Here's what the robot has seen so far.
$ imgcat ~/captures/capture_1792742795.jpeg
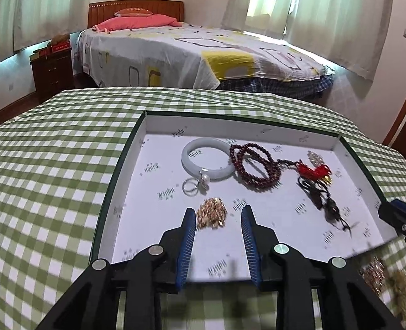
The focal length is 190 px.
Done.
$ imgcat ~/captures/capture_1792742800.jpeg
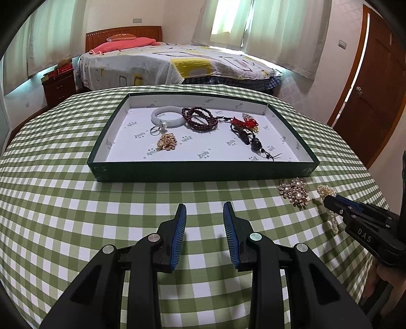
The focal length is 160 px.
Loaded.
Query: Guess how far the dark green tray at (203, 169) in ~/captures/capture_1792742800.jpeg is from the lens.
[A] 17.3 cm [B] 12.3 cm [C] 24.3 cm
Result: A
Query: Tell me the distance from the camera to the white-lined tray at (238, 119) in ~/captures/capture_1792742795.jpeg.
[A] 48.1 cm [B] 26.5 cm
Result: B
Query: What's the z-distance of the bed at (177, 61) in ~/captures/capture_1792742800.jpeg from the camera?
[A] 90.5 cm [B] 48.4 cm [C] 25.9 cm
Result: B
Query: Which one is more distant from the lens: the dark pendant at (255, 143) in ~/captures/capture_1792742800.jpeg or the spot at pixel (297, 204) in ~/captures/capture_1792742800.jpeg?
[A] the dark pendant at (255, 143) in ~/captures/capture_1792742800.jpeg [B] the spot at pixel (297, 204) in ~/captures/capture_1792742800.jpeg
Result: A
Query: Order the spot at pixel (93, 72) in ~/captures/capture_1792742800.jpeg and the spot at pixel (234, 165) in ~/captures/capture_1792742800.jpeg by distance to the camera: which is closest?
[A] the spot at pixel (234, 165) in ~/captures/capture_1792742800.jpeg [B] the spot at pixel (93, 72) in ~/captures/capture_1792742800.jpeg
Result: A
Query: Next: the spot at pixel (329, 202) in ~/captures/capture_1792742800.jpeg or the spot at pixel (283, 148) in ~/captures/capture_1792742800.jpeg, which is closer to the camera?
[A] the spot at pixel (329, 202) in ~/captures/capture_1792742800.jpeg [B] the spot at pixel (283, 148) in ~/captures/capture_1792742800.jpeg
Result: A
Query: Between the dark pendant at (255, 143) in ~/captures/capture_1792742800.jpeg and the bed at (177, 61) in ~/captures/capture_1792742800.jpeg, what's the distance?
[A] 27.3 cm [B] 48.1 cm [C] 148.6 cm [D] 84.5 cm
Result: B
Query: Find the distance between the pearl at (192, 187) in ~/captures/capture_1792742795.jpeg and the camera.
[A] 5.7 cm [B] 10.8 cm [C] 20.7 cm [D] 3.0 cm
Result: C
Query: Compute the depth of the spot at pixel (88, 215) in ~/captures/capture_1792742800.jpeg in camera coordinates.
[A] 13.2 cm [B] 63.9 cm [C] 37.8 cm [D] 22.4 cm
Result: A
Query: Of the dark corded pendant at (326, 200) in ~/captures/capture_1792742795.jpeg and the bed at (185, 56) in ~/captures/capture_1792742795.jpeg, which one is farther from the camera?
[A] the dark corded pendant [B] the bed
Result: B
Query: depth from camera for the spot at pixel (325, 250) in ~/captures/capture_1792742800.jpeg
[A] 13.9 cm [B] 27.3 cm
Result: A
